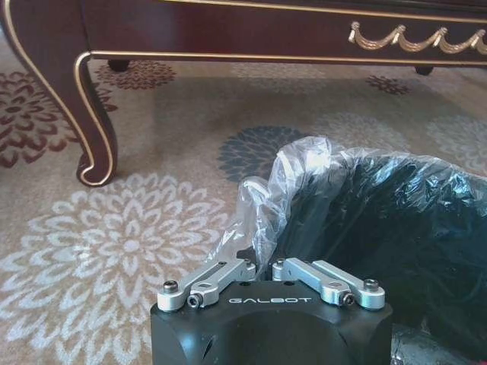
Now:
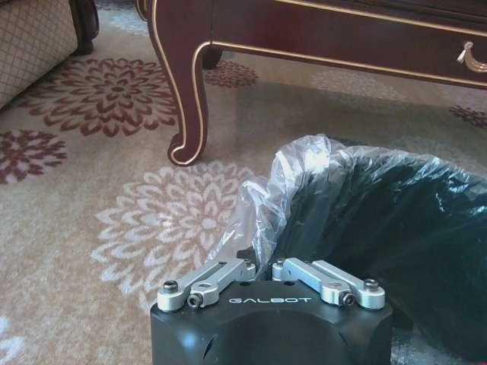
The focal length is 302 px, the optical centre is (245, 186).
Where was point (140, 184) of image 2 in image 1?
[49, 217]
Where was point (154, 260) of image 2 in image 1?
[71, 301]
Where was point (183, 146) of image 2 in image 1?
[92, 166]
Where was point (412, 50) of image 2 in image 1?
[305, 35]
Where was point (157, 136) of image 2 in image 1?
[66, 157]
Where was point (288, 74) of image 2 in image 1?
[207, 66]
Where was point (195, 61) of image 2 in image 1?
[78, 75]
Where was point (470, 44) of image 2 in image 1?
[356, 24]
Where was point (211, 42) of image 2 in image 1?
[90, 53]
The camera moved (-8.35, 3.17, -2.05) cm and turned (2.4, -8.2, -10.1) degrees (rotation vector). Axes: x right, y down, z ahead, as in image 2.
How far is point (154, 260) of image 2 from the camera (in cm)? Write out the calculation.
Same point in image 1: (71, 301)
Lens distortion: small
Without the rotation = (71, 301) rotated by (-2.4, 8.2, 10.1) degrees = (105, 280)
Disparity in x = 105 - 154 = -49 px
Pixels from centre = 105 - 245 = -140 px
Depth = (focal length * move right - pixels from centre * move ahead) / disparity = (302 * (-8.35) - (-140) * (-2.05)) / (-49) = (-2521.7 - 287) / (-49) = -2808.7 / (-49) = 57.3 cm
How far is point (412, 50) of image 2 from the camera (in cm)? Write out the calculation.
Same point in image 1: (305, 35)
Lens distortion: small
Without the rotation = (305, 35) rotated by (-2.4, 8.2, 10.1) degrees = (375, 61)
Disparity in x = 375 - 412 = -37 px
Pixels from centre = 375 - 245 = 130 px
Depth = (focal length * move right - pixels from centre * move ahead) / disparity = (302 * (-8.35) - 130 * (-2.05)) / (-37) = (-2521.7 - (-266.5)) / (-37) = -2255.2 / (-37) = 61.0 cm
